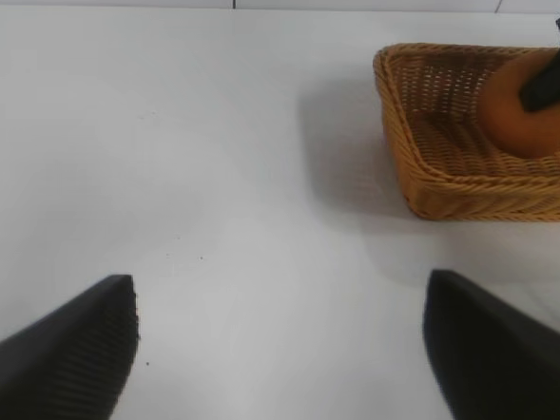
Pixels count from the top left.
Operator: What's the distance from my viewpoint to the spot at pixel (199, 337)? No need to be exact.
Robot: around 38 cm
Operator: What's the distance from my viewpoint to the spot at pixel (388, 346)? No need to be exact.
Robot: around 39 cm
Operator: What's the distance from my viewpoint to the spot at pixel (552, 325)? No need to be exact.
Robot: around 41 cm
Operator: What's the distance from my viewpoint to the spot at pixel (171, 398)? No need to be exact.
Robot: around 35 cm
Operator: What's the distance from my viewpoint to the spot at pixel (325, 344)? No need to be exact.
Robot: around 39 cm
